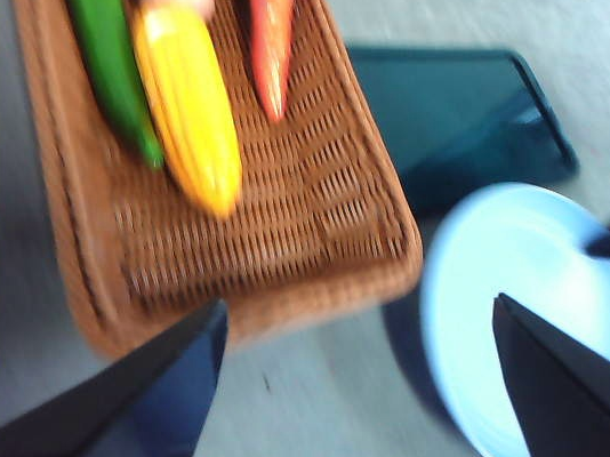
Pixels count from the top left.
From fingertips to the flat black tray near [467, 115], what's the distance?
around 41.4 centimetres
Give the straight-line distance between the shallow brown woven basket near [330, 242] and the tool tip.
around 23.5 centimetres
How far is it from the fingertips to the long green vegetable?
around 27.1 centimetres
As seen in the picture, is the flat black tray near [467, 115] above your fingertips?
yes
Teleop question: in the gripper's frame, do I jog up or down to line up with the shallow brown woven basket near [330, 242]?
down
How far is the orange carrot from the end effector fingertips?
around 30.1 centimetres
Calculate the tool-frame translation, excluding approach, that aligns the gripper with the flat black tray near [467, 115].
right 10.4 centimetres, down 4.3 centimetres
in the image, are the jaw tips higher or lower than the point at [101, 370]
higher
